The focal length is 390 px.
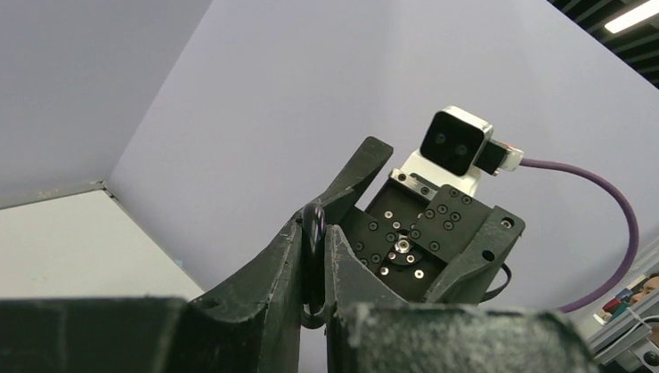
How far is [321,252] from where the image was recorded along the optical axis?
0.131 m

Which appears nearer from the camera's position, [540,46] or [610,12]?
[540,46]

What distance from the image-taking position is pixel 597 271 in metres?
0.760

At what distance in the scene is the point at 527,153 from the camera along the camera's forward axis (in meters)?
0.752

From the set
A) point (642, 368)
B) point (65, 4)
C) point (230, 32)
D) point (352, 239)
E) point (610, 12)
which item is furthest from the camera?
point (610, 12)

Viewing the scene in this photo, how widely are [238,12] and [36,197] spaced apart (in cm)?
60.0

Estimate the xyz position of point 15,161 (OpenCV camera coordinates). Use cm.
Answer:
(-60.5, -4.8, 73.2)

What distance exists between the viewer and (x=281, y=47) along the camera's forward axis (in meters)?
0.834

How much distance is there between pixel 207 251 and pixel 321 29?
594 mm

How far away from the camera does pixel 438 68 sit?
76.5 centimetres

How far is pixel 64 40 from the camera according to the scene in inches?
25.14

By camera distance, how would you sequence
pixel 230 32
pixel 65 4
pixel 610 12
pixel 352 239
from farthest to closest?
1. pixel 610 12
2. pixel 230 32
3. pixel 65 4
4. pixel 352 239

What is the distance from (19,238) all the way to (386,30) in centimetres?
81.2

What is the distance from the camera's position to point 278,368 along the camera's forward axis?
71mm

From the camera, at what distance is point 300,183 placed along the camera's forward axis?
2.871ft

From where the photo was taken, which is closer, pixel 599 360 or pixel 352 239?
pixel 352 239

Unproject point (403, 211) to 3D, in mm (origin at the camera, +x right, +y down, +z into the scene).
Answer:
(54, 18, 282)

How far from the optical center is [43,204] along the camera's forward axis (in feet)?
2.638

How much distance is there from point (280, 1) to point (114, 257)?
65.3cm

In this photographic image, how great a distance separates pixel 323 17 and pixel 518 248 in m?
0.627

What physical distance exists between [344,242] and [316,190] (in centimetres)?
74.8

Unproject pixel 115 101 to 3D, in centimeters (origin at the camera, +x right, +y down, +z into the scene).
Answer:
(-46.6, -18.6, 83.2)
